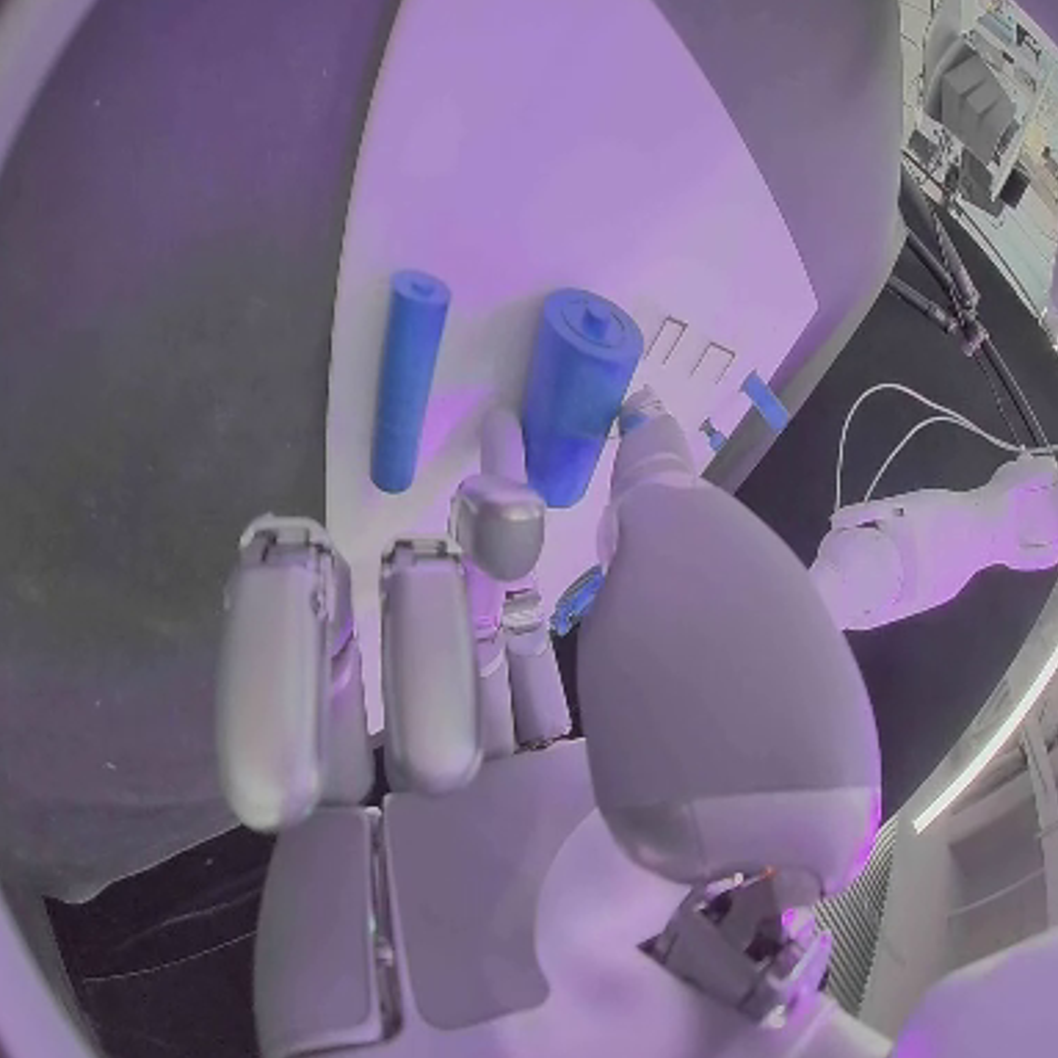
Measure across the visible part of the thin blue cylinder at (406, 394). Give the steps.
Physical span ≈ 4.9 cm
Opposite edges: (393, 493), (422, 274)
Span in the image = √((422 - 393)² + (493 - 274)²) = 221 px
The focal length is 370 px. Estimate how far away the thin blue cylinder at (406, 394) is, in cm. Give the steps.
Depth = focal length · physical span / span in the image = 370 · 4.9 / 221 = 8.2 cm
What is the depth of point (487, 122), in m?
0.06
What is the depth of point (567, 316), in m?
0.10
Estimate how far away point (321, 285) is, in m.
0.07
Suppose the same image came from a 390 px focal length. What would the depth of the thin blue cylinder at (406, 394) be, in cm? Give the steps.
Depth = focal length · physical span / span in the image = 390 · 4.9 / 221 = 8.6 cm
